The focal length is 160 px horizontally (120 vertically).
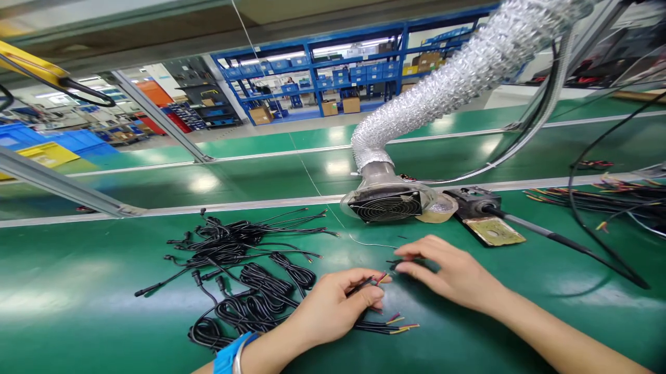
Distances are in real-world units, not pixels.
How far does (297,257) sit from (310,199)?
203 mm

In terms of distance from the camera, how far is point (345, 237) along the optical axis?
0.36 meters

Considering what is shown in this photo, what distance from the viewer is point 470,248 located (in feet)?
0.98

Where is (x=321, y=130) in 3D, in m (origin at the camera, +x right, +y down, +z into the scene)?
(-0.407, -2.171, 4.455)

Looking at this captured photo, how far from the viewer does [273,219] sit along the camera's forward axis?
0.43 m

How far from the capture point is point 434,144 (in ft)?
3.56

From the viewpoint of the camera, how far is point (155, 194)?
70.9 cm

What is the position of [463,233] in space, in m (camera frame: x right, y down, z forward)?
(0.258, 0.115, 0.332)

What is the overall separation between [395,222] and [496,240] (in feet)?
0.58

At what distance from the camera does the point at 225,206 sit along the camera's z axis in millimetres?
467

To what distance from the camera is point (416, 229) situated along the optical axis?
1.178 feet

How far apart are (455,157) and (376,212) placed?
3.795ft

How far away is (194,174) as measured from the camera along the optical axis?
2.724ft

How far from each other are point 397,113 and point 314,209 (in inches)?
13.48

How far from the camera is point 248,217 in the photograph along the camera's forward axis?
438 mm

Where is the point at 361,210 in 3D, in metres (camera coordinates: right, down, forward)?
(0.049, 0.052, 0.315)
